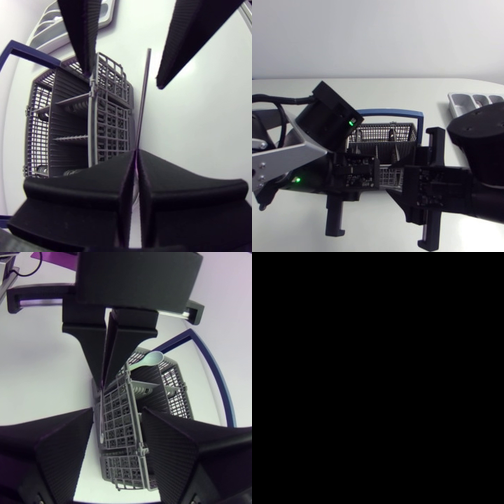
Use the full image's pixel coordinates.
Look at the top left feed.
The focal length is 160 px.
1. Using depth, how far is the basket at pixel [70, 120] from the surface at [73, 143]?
About 3.6 centimeters.
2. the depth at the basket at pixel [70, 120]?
Roughly 22.7 centimeters.
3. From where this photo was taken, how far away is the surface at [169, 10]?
The depth is 27.1 centimeters.
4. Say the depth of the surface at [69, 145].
The depth is 22.0 centimeters.
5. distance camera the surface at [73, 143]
21.8 centimeters, roughly.
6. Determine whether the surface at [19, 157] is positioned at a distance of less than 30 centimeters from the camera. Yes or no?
No.
